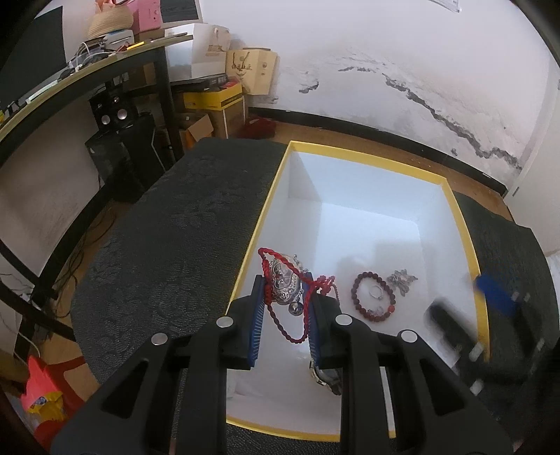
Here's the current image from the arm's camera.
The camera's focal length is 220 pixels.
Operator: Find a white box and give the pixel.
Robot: (462, 224)
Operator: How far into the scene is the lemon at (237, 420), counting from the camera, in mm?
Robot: No lemon visible
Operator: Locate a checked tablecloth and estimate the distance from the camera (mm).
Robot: Not in view
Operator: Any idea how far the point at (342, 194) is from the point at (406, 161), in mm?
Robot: 1315
